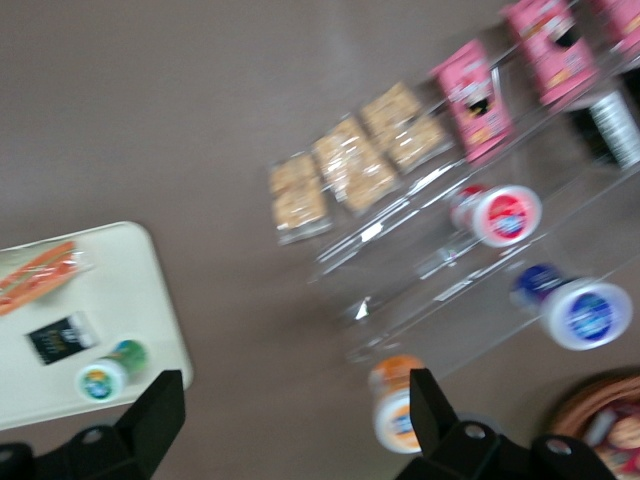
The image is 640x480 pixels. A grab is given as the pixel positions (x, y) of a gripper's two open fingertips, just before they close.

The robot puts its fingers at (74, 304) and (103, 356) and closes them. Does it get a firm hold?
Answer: No

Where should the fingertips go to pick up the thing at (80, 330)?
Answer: [[54, 316], [79, 355]]

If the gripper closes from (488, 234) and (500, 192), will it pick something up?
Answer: No

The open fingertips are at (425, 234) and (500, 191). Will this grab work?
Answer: No

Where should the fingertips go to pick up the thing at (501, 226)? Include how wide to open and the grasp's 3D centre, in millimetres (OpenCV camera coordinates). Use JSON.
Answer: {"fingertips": [[483, 250], [505, 175]], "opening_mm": 78, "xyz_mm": [172, -27, 388]}

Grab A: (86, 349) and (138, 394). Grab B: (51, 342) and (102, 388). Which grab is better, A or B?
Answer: A

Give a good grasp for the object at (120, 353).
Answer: [[90, 352], [131, 393]]

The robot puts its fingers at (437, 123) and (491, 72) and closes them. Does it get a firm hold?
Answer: Yes

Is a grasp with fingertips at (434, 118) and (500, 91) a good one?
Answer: Yes

